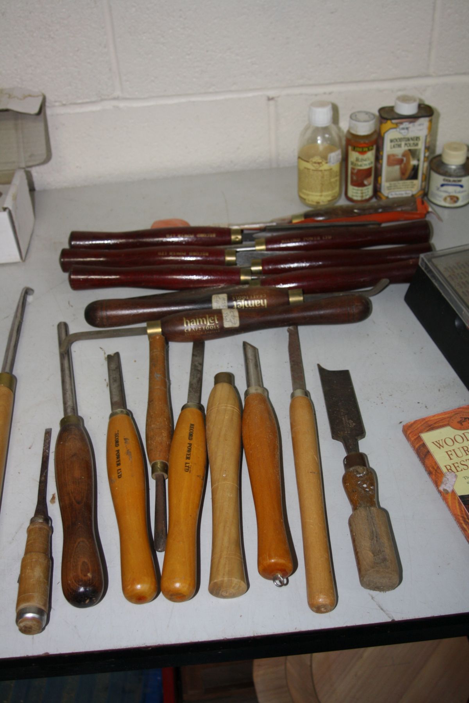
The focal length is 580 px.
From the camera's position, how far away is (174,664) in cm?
52

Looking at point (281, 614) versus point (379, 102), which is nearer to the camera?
point (281, 614)

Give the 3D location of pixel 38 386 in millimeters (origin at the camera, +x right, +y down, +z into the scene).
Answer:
(-251, 44, 748)

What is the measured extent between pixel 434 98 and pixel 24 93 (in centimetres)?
72

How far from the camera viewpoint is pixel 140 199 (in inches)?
42.5

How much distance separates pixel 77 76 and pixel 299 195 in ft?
1.41

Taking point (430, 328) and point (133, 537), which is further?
point (430, 328)

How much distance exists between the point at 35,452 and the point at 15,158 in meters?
0.57

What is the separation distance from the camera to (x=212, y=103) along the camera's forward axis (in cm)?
104

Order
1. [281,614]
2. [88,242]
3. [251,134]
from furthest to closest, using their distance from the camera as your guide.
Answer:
[251,134], [88,242], [281,614]

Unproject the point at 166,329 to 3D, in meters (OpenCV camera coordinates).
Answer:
(-0.09, -0.03, 0.76)

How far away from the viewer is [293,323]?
768 millimetres

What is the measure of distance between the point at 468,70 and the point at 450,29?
8cm

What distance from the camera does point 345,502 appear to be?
60 centimetres

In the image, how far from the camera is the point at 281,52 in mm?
988

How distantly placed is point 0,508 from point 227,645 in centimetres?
28

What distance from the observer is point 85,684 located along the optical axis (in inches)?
34.6

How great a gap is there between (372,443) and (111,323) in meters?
0.38

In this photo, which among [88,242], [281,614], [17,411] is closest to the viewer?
[281,614]

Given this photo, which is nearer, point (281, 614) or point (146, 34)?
point (281, 614)

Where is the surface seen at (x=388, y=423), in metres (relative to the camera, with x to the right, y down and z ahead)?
(0.18, 0.08, 0.68)

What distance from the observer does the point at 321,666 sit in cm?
81

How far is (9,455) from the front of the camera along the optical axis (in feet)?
2.20
